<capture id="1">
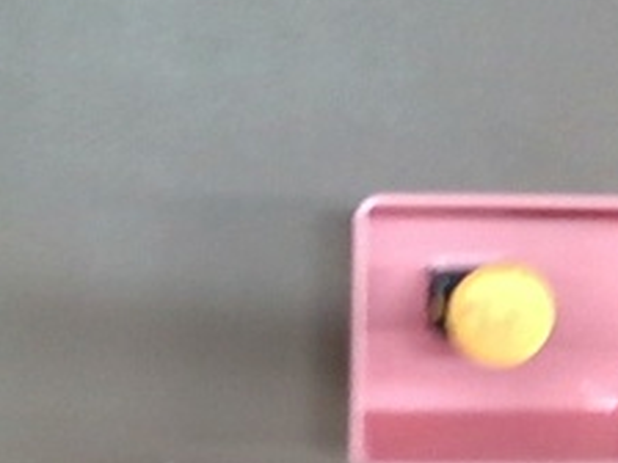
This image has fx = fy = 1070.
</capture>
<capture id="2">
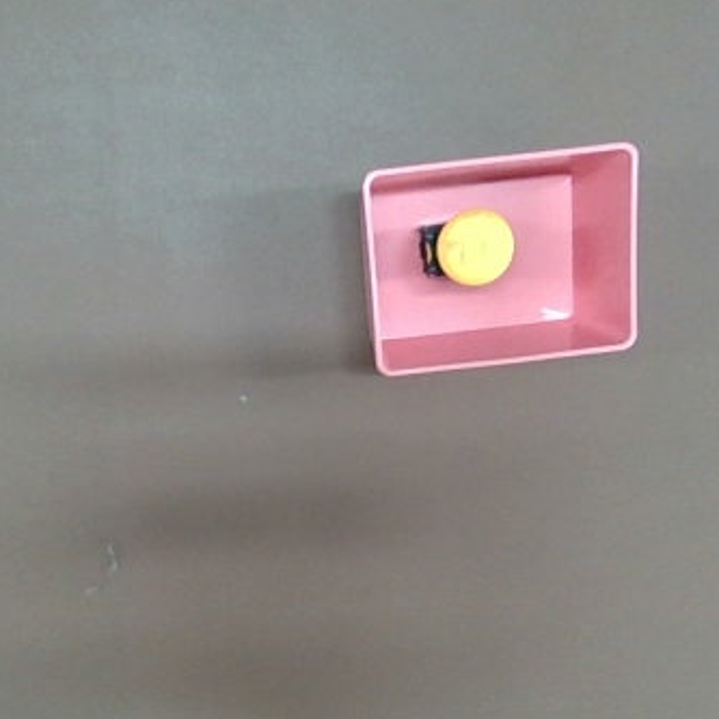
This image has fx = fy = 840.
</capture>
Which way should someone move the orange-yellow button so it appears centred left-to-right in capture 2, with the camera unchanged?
left
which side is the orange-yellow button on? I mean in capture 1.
right
